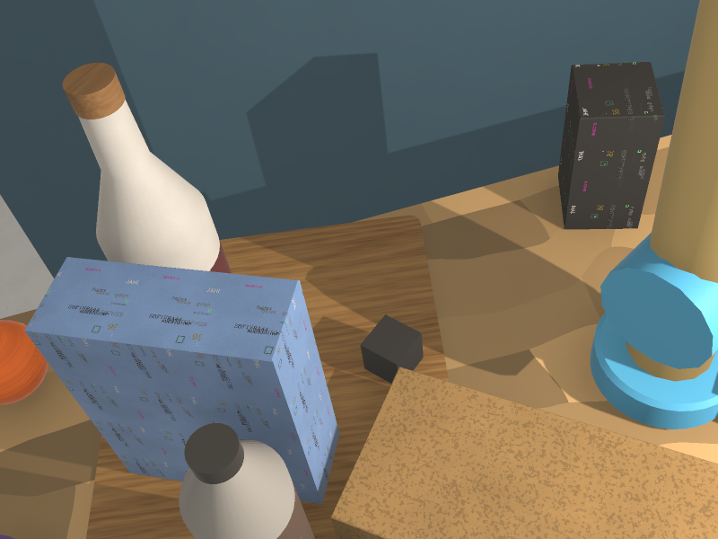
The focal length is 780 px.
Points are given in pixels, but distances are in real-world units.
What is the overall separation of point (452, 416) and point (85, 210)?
2.356 ft

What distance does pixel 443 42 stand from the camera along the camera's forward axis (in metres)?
1.054

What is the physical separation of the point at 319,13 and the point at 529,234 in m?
0.427

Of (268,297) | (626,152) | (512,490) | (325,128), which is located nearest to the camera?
(268,297)

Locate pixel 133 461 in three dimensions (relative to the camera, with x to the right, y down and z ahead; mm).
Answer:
(-172, 146, 594)

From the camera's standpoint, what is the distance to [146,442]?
560mm

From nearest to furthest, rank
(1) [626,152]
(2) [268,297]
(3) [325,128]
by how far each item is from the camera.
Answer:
(2) [268,297], (1) [626,152], (3) [325,128]

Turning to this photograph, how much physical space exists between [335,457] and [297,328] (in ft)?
0.562

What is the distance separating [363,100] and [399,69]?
2.59 inches

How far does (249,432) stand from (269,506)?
75mm

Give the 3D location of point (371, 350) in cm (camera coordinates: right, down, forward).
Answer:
(1.0, 6.5, 62.3)

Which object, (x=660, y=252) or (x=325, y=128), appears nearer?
(x=660, y=252)

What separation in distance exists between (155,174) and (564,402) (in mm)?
357

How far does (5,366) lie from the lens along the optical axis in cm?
63.0

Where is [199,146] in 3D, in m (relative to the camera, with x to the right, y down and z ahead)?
(-0.219, -0.168, 1.072)

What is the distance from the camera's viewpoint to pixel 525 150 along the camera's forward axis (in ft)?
4.091

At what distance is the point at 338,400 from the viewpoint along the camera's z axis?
63.8cm

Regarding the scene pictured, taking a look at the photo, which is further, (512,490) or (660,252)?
(512,490)

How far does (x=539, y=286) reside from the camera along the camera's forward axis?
69.3 centimetres

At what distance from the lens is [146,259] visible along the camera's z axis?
19.82 inches

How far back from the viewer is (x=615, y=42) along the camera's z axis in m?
1.134

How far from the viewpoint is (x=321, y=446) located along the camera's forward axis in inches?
22.18
